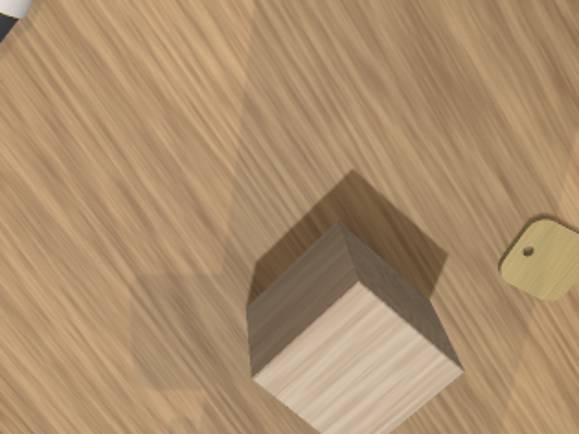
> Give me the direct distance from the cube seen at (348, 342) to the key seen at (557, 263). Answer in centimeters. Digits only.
9.2
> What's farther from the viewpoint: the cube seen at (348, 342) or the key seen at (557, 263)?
key
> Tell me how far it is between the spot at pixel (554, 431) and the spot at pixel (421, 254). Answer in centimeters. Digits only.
9.6
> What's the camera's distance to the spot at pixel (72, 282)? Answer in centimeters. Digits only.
31.6
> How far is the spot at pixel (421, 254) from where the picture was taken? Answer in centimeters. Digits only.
32.4
